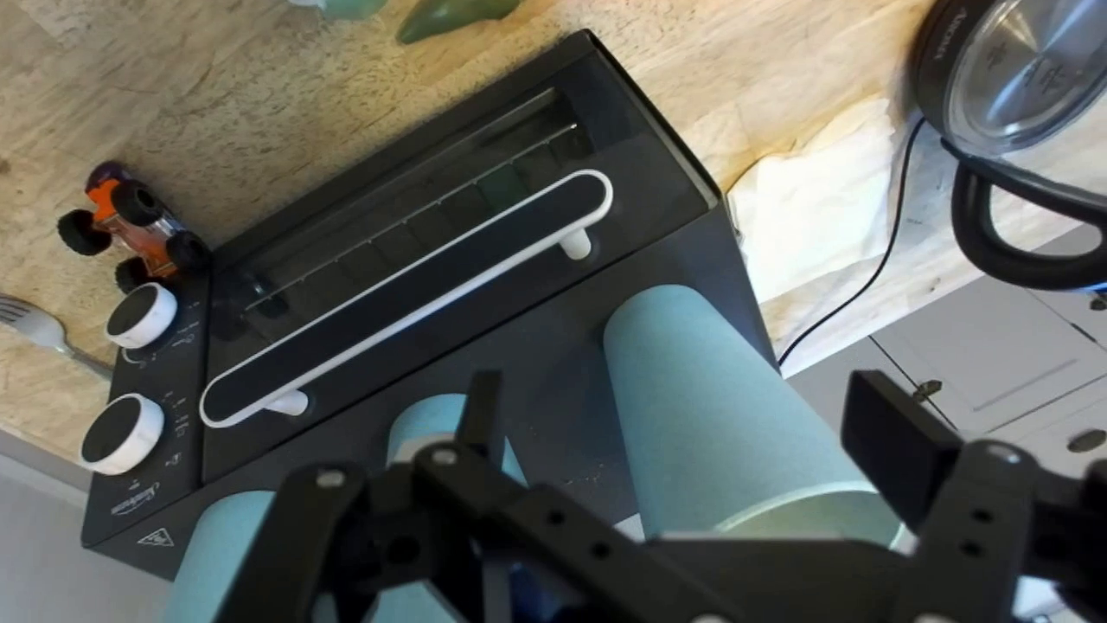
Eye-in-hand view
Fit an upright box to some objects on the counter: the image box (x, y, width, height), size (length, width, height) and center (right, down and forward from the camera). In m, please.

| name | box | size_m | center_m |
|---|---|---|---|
| orange toy truck | [57, 162, 153, 130] | [0.067, 0.058, 0.049] | [-0.261, -0.056, 0.402] |

